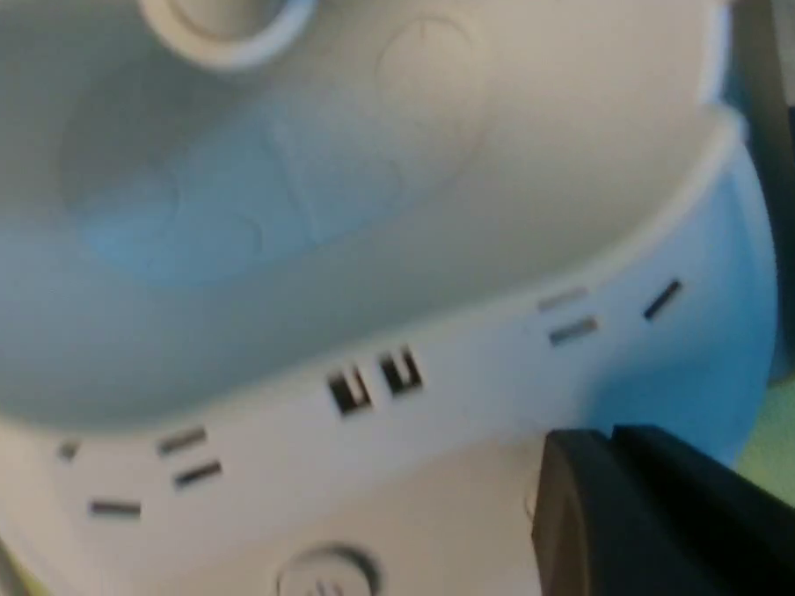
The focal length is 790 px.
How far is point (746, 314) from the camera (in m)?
0.13
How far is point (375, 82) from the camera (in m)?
0.12
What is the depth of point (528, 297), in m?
0.07
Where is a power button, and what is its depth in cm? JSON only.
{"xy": [323, 572], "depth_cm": 13.1}
